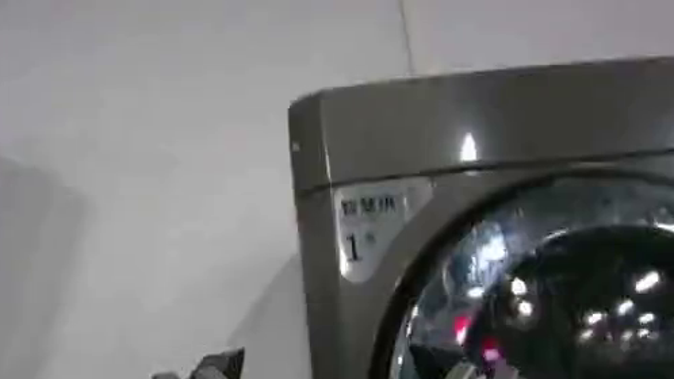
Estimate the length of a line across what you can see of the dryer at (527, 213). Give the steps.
Physical size ≈ 37.8 cm
Edge pixels: (513, 69), (542, 357)
Size in the image = √((542 - 513)² + (357 - 69)²) = 289 px
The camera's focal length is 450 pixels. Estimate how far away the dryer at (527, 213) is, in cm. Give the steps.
Depth = focal length × physical size / size in the image = 450 × 37.8 / 289 = 58.9 cm
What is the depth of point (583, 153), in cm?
56.6
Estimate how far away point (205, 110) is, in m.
1.633
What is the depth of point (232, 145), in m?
1.593
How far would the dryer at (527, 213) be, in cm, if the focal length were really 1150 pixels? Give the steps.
Depth = focal length × physical size / size in the image = 1150 × 37.8 / 289 = 150.4 cm
